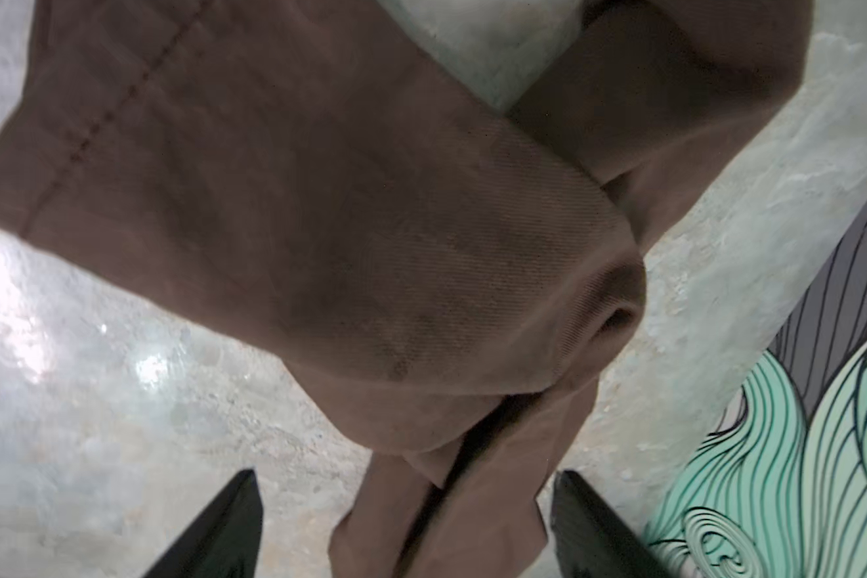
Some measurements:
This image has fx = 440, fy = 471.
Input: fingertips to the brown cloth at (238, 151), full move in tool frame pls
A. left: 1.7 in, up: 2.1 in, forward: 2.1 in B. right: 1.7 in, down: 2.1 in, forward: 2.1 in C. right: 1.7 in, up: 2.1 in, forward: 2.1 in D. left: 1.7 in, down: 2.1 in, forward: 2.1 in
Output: A
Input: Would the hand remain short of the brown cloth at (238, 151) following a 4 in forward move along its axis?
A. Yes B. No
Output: B
